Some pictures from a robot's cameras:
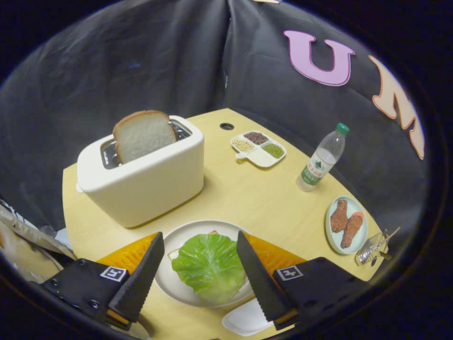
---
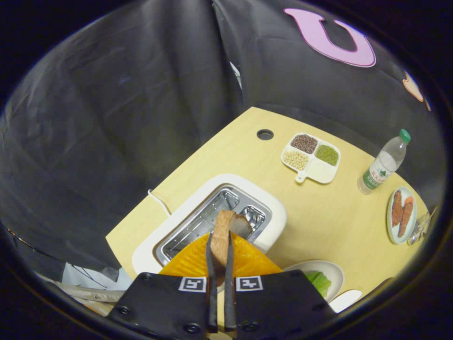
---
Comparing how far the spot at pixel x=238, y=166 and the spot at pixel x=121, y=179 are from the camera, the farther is the spot at pixel x=121, y=179.
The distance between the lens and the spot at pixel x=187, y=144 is 67.8 centimetres.
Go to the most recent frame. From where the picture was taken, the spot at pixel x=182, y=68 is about 45.1 centimetres away.
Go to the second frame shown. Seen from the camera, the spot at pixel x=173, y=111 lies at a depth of 54.9 centimetres.
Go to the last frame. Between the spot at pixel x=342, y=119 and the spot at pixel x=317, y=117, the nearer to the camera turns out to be the spot at pixel x=342, y=119.
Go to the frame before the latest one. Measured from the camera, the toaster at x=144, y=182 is 19.7 centimetres away.
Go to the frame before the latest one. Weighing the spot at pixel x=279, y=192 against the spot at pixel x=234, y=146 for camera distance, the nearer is the spot at pixel x=279, y=192.
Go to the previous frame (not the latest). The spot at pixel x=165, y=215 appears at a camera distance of 29.3 centimetres.
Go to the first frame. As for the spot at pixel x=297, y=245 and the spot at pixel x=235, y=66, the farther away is the spot at pixel x=235, y=66.
